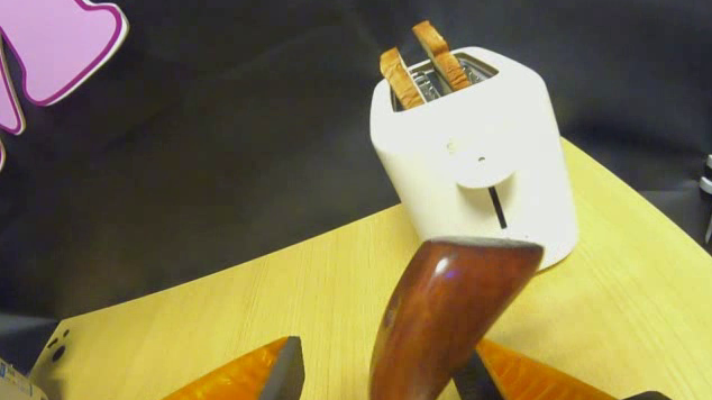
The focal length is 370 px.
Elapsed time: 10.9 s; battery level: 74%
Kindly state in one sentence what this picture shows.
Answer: The picture shows a robotic gripper with orange fingers and a smooth brown object in front of a white toaster on a light wooden table.
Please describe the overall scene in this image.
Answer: A white toaster holding two slices of bread stands on a light wooden surface against a dark backdrop. In the foreground, a glossy reddish-brown object is positioned between two orange gripper fingers. Part of a pink shape with a darker border appears in the upper left corner.
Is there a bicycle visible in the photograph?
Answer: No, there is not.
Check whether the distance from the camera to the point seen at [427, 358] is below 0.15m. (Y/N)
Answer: Y
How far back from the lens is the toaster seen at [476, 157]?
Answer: Roughly 0.203m
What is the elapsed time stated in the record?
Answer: 10.9 s
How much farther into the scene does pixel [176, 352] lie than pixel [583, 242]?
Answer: Roughly 0.115m
